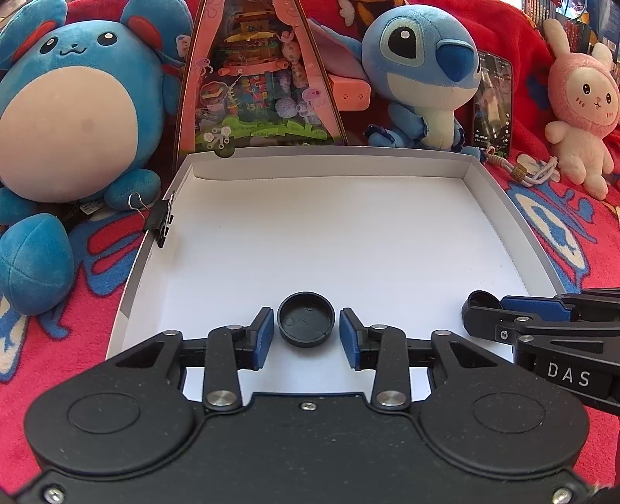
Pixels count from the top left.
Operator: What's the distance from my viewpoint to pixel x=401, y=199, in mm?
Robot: Roughly 255 millimeters
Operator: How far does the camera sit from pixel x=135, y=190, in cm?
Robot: Roughly 23.1 centimeters
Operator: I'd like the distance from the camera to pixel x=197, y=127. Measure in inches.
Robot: Roughly 9.5 inches
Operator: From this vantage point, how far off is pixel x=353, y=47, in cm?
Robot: Roughly 24.5 centimeters
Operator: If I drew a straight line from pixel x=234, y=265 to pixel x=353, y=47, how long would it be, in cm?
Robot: Roughly 24.2 centimeters
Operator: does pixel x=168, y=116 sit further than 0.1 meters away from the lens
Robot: Yep
